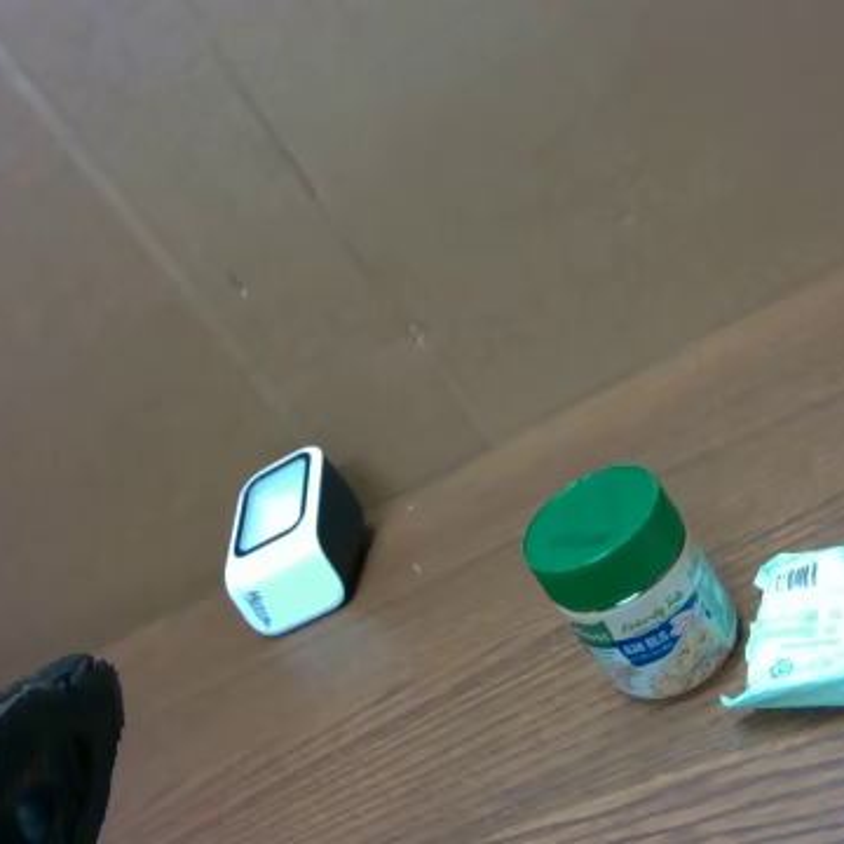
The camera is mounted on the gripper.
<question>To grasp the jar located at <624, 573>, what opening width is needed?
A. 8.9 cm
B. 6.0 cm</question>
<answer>B</answer>
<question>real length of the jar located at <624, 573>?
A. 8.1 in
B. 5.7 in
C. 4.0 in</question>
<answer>C</answer>
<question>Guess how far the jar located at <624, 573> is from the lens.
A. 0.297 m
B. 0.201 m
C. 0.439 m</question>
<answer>A</answer>
